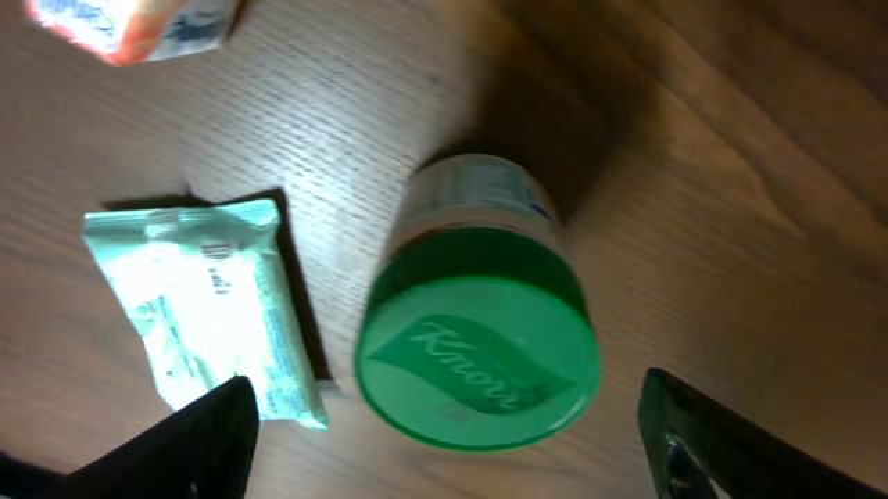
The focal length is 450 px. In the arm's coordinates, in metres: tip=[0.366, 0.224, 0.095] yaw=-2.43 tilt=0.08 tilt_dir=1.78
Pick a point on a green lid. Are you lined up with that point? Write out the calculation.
Green lid: pixel (479, 362)
Going straight down, the gripper lands at: (443, 343)
Gap right in the picture ≈ 0.010 m
Gap up in the picture ≈ -0.006 m
Picture right, in the arm's axes = (cos(yaw), sin(yaw)) = (cos(-2.43), sin(-2.43)) = (-0.757, -0.653)
Picture up, in the arm's axes = (-sin(yaw), cos(yaw)) = (0.653, -0.757)
Move = gap right × picture right + gap up × picture up = 0.010 × (-0.757, -0.653) + (-0.006) × (0.653, -0.757) = (-0.011, -0.002) m
New position = tip + move = (0.366, 0.224) + (-0.011, -0.002) = (0.355, 0.222) m
Length of the move = √((-0.011)² + (-0.002)²) = 0.011 m
Lined up (within 0.02 m)? 0.011 < 0.02, so yes
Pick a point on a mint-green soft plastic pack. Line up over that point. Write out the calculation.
Mint-green soft plastic pack: pixel (189, 262)
Going straight down, the gripper lands at: (443, 343)
Gap right in the picture ≈ -0.109 m
Gap up in the picture ≈ -0.021 m (measured parallel to the ground, though from here the point appears above the landing spot)
Picture right, in the arm's axes = (cos(yaw), sin(yaw)) = (cos(-2.43), sin(-2.43)) = (-0.757, -0.653)
Picture up, in the arm's axes = (-sin(yaw), cos(yaw)) = (0.653, -0.757)
Move = gap right × picture right + gap up × picture up = -0.109 × (-0.757, -0.653) + (-0.021) × (0.653, -0.757) = (0.069, 0.087) m
New position = tip + move = (0.366, 0.224) + (0.069, 0.087) = (0.435, 0.311) m
Length of the move = √(0.069² + 0.087²) = 0.111 m
Lined up already (within 0.02 m)? 0.111 ≥ 0.02, so no
